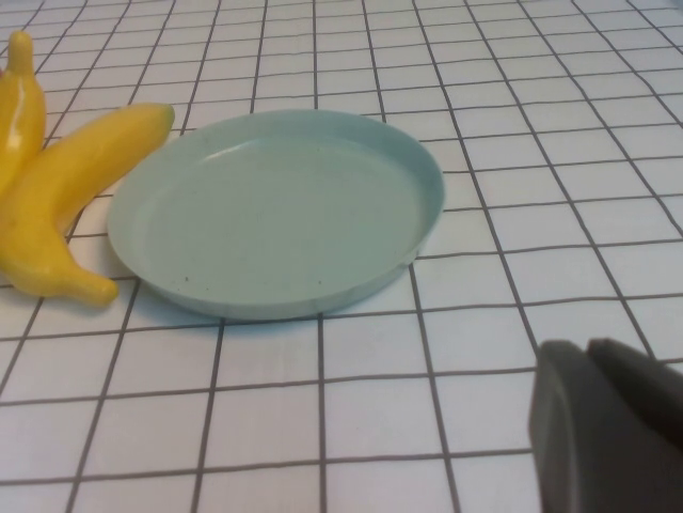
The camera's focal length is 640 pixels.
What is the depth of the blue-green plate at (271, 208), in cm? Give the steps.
Actual size: about 18.3 cm
Edge pixels: (112, 245), (443, 185)
Apparent size = sqrt((443 - 112)^2 + (245 - 185)^2) = 336 px
Depth = focal length * actual size / apparent size = 640 * 18.3 / 336 = 34.9 cm
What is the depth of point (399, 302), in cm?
31.9
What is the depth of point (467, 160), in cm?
41.5
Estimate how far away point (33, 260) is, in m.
0.31
